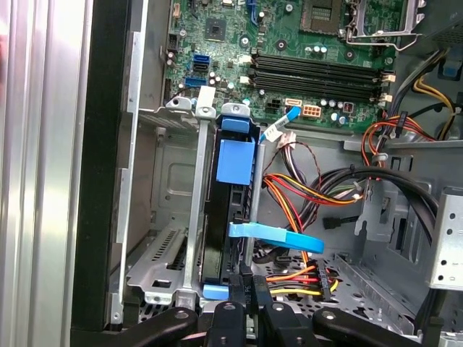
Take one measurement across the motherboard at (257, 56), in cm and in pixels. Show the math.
Actual span: about 24.2 cm
Edges: (167, 47), (393, 70)
Span in pixels = sqrt((393 - 167)^2 + (70 - 47)^2) = 227 px
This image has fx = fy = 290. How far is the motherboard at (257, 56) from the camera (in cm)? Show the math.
Distance = focal length * actual span / span in pixels = 290 * 24.2 / 227 = 30.9 cm
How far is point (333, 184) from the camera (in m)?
0.285
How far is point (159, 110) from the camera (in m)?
0.172
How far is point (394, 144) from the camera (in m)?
0.282
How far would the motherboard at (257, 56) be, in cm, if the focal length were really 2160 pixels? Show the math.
Distance = focal length * actual span / span in pixels = 2160 * 24.2 / 227 = 230.3 cm
